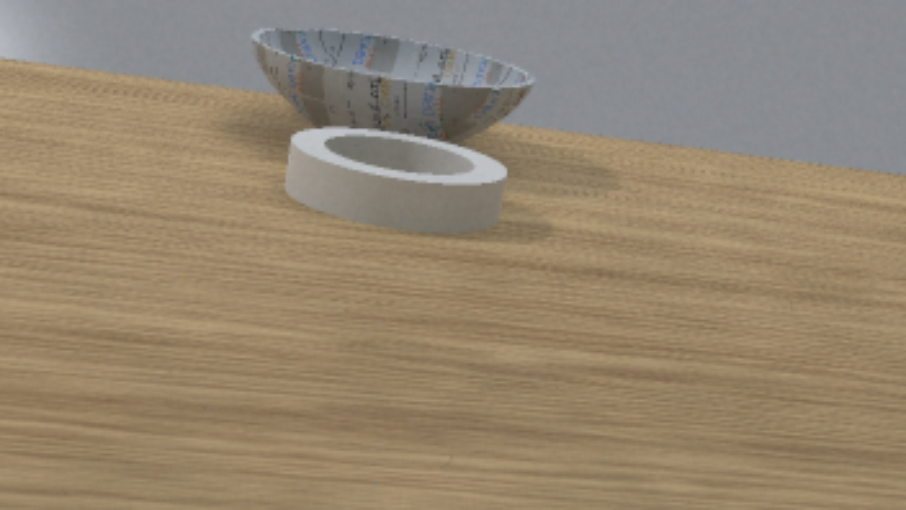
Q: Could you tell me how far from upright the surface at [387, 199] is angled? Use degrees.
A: around 0 degrees
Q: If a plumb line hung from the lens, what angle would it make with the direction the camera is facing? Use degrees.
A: around 75 degrees
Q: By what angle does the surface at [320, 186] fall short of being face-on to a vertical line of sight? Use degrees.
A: around 90 degrees
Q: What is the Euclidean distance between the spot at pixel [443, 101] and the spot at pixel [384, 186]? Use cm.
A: around 12.8 cm
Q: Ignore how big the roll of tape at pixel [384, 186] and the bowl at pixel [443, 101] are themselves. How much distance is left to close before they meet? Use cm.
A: around 1.7 cm
